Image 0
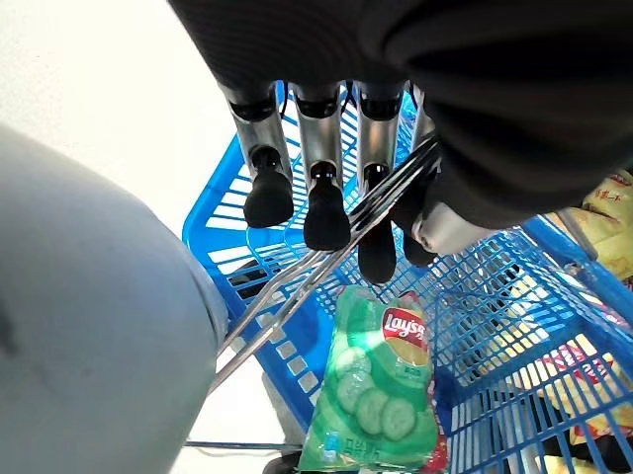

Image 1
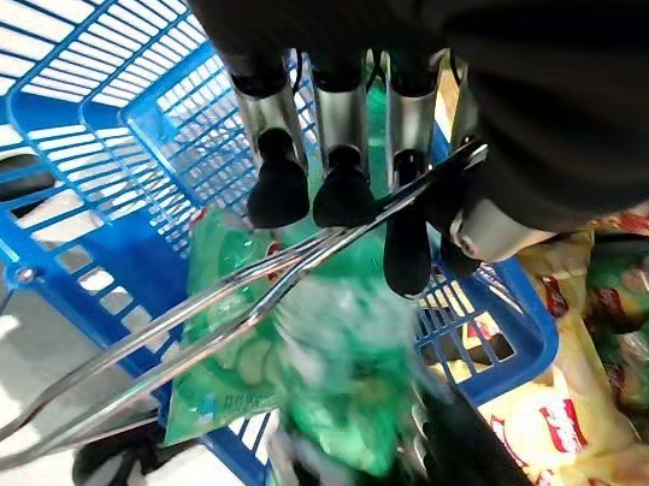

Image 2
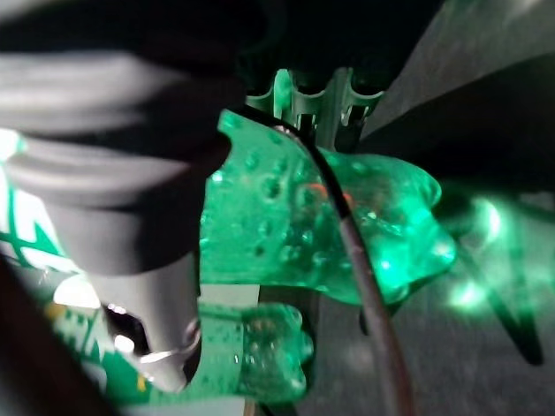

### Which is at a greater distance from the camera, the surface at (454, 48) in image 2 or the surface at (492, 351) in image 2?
surface at (454, 48) in image 2

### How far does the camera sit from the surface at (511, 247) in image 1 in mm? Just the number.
95

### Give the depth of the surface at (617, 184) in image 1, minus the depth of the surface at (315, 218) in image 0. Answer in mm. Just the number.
-58

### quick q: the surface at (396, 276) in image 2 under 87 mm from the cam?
No

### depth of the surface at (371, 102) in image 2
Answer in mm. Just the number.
122

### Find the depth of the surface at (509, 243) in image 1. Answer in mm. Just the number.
93

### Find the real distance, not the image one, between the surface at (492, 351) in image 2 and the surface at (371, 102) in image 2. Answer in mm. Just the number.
122

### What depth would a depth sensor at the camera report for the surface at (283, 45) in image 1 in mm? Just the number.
81

